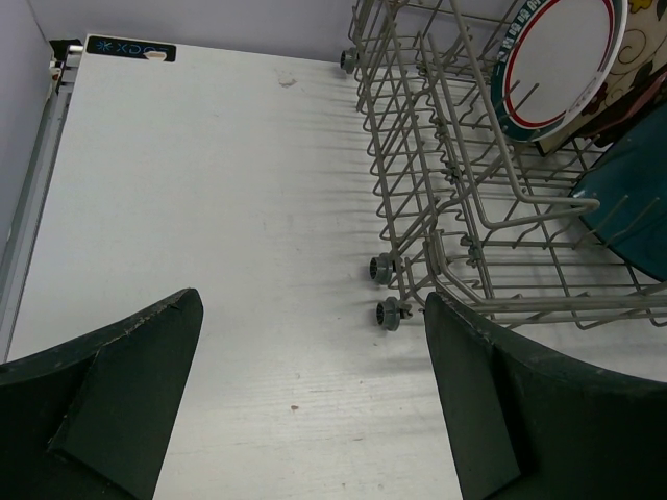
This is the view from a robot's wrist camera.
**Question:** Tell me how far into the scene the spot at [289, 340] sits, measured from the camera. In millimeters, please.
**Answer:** 415

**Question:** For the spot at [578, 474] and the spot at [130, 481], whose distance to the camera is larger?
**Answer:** spot at [130, 481]

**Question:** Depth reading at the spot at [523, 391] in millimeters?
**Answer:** 74

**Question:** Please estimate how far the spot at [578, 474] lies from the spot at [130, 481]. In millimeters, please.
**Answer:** 97

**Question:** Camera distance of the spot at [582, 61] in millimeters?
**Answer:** 457

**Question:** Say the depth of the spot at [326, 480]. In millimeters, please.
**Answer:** 364

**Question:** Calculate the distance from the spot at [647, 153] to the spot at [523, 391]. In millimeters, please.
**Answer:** 550

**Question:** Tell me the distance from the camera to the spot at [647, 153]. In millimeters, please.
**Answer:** 478

